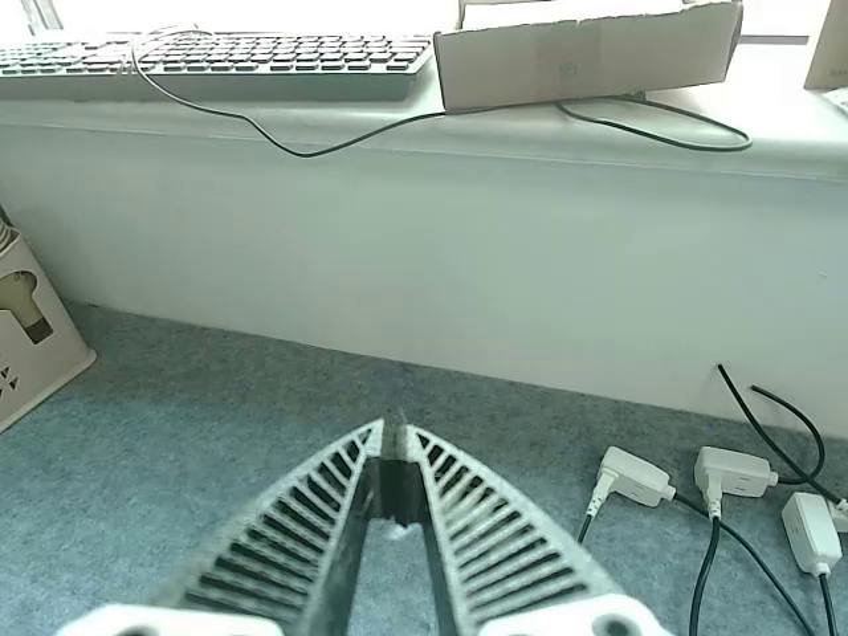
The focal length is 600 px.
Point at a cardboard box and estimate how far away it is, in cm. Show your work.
Position in the image: (563, 49)
Endpoints: (438, 59), (739, 29)
Apparent span = √((739 - 438)² + (59 - 29)²) = 302 px
Real span ≈ 18.1 cm
Distance from the camera = focal length × real span / apparent span = 600 × 18.1 / 302 = 36.0 cm
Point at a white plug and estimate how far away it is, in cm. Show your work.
Position in the image: (811, 530)
Endpoints: (800, 493), (824, 574)
Apparent span = √((824 - 800)² + (574 - 493)²) = 84 px
Real span ≈ 5.5 cm
Distance from the camera = focal length × real span / apparent span = 600 × 5.5 / 84 = 39.3 cm
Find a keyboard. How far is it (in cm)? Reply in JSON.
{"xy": [221, 66], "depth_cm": 43.9}
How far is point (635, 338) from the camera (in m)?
0.495
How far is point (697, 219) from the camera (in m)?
0.411
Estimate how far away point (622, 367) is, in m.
0.519
